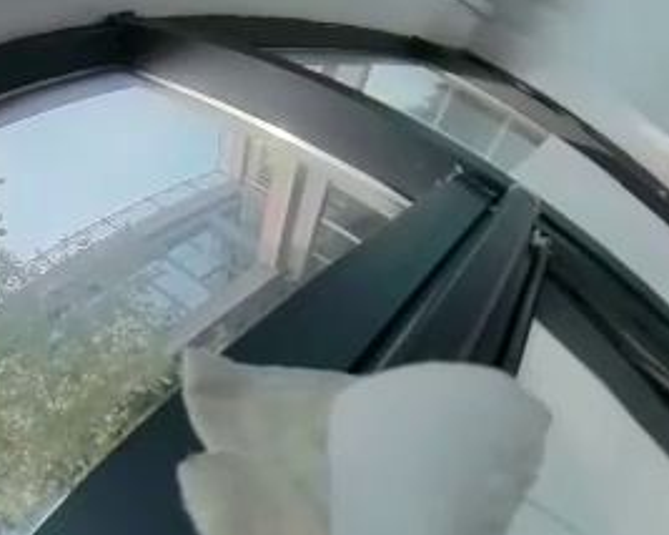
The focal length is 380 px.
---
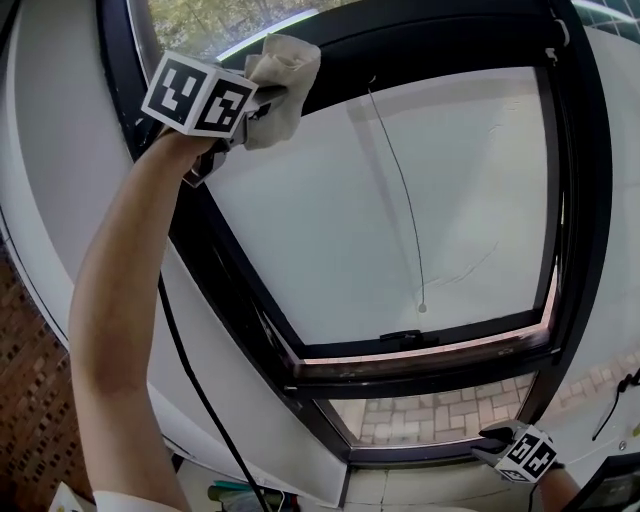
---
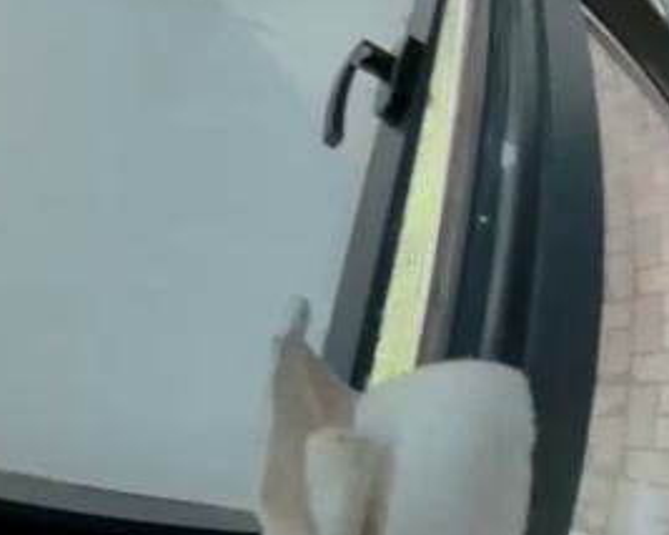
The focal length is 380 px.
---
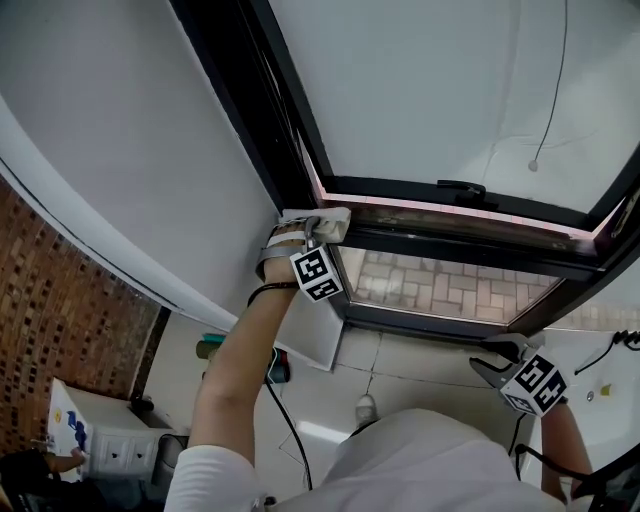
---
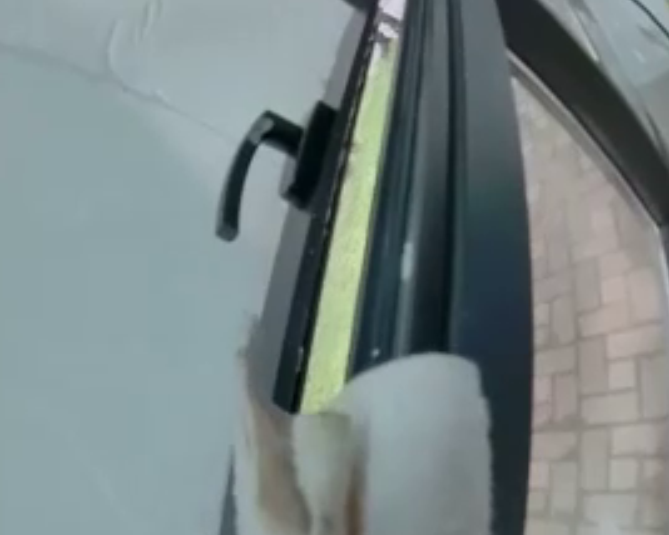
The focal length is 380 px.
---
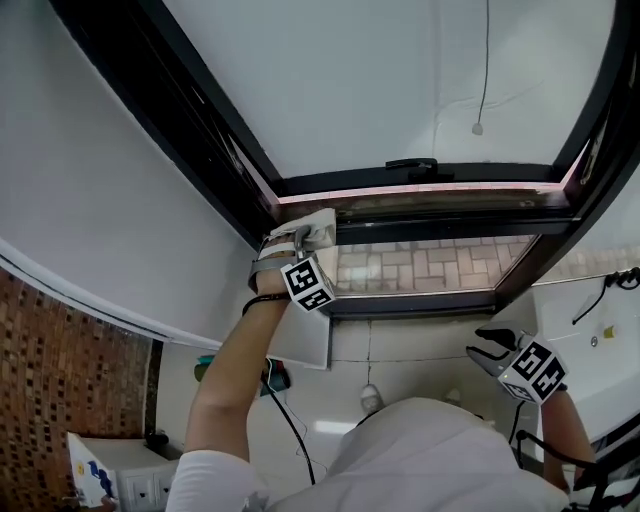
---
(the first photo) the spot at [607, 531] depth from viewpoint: 26 cm
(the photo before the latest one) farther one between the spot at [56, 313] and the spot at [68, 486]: the spot at [56, 313]
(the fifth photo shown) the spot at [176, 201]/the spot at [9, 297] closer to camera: the spot at [9, 297]
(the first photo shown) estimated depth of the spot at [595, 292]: 45 cm
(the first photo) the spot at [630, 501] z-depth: 31 cm
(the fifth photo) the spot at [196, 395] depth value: 21 cm
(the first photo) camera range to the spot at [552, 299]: 45 cm
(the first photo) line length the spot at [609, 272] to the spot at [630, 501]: 29 cm
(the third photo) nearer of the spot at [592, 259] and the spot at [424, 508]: the spot at [424, 508]
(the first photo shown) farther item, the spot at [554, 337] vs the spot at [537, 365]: the spot at [554, 337]
